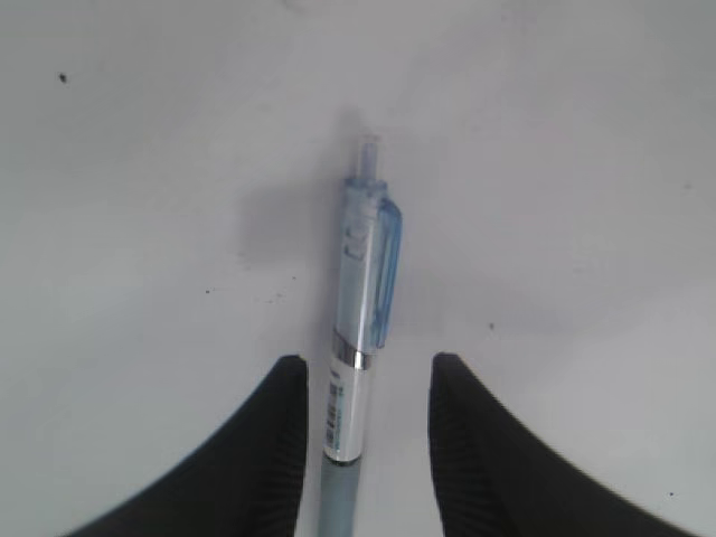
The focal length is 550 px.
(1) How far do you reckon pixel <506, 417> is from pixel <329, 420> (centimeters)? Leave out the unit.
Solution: 7.9
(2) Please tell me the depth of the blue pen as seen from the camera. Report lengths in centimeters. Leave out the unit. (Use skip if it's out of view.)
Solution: 14.7
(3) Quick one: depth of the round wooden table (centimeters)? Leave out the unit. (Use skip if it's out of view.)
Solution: skip
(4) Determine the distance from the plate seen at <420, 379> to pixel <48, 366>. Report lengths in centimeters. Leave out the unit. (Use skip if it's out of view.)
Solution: skip
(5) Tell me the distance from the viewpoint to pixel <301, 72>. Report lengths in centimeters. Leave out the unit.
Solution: 13.2
